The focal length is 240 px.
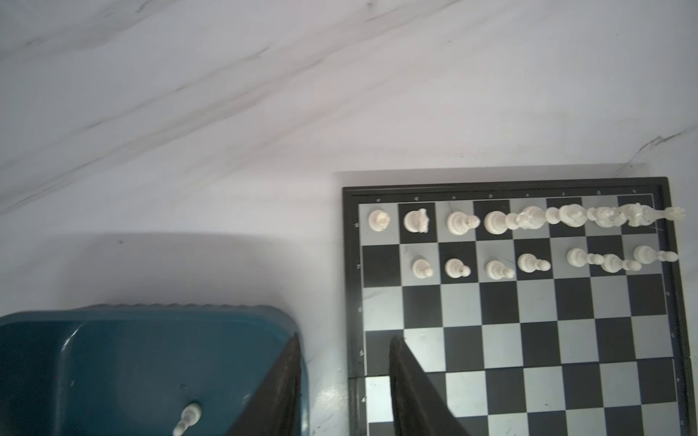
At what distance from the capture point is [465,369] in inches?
8.61

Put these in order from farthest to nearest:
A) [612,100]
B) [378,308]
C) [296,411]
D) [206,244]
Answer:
[612,100]
[206,244]
[378,308]
[296,411]

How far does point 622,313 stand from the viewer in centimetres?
22.8

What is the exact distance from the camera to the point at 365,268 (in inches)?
8.73

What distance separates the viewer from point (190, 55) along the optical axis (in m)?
0.253

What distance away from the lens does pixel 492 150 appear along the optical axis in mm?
256

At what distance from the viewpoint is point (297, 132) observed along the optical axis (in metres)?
0.251

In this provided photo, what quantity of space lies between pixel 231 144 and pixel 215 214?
0.068 meters

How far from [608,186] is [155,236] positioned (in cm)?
44.0

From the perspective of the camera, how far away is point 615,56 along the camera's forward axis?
0.883 ft

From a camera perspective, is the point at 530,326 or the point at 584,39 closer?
the point at 530,326

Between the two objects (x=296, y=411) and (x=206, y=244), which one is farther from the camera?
(x=206, y=244)

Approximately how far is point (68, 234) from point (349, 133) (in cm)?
28.8

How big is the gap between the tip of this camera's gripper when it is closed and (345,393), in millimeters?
176

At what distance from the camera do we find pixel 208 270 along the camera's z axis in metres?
0.238

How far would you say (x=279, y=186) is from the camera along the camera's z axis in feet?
0.808

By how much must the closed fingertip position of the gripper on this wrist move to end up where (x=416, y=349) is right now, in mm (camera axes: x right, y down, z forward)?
(64, 63, 124)

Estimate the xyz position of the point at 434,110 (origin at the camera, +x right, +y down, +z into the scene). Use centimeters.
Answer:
(9.3, -9.9, 25.8)

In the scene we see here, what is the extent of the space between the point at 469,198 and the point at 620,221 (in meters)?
0.138

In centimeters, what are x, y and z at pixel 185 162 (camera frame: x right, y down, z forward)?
(-16.1, -4.7, 24.5)

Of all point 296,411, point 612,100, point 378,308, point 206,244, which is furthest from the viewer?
point 612,100

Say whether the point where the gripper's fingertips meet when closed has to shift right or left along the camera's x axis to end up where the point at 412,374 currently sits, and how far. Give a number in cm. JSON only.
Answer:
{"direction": "right", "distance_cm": 2.0}

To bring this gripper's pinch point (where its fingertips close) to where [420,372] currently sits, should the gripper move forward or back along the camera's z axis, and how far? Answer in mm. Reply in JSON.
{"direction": "back", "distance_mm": 20}

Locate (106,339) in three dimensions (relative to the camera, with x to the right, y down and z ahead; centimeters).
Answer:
(-22.4, 11.1, 22.9)

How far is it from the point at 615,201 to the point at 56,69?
56.7 cm

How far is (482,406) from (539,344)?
0.240 feet
